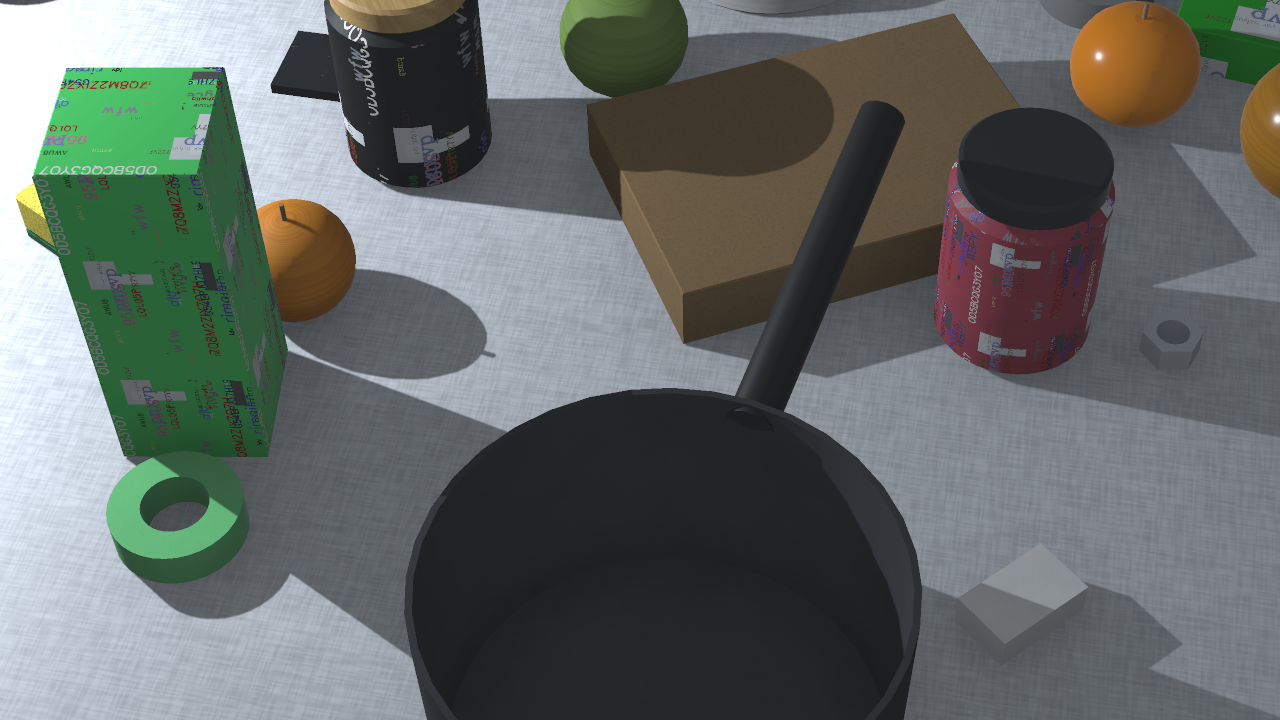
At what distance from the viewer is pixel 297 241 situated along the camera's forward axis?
102.6 centimetres

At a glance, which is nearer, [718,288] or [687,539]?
[687,539]

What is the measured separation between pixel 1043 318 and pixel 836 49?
0.226m

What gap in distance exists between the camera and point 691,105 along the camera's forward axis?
1.113 meters

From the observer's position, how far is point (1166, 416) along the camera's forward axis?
1.009 meters

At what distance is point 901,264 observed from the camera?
106.0 centimetres

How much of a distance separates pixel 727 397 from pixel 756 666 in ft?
0.415

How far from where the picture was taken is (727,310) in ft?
3.414

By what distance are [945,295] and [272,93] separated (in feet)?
1.346

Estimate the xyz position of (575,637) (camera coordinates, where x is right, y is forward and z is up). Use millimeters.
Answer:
(-29, 928, -123)

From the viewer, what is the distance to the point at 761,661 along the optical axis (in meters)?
0.917

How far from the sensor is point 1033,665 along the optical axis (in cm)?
91.7

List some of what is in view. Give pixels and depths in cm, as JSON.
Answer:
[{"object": "jar", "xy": [1023, 240], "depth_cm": 95.6}]

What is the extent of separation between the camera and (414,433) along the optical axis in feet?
3.328

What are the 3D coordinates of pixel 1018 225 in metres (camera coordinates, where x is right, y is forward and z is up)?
(0.172, 0.953, 0.061)

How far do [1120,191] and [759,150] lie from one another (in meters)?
0.196

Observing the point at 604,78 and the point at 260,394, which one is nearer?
the point at 260,394
